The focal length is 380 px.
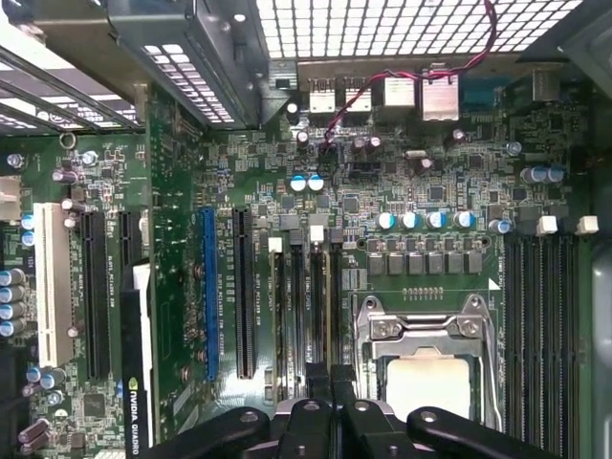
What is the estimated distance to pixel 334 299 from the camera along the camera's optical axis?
0.203m

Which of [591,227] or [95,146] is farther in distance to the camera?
[95,146]

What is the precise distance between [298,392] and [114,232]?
13.2 centimetres

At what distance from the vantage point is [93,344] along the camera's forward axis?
201mm

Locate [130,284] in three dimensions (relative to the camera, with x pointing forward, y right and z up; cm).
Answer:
(14.2, -6.6, -1.9)

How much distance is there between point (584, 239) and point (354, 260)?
11.9cm

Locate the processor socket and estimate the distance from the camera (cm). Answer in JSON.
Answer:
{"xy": [425, 360], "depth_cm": 19.7}

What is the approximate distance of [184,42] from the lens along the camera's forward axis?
0.350 feet

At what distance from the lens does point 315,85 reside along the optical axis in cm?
18.6

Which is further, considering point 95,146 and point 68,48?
point 95,146

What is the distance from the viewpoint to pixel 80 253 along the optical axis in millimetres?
207

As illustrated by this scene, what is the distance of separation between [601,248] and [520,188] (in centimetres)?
5.2

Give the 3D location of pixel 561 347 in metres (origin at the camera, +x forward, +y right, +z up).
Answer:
(0.203, 0.139, -0.061)

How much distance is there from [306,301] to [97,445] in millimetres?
143

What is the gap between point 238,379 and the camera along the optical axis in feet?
0.676

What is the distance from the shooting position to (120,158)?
8.10 inches

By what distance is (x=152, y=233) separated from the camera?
134 mm

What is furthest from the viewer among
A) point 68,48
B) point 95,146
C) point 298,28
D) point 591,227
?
point 95,146
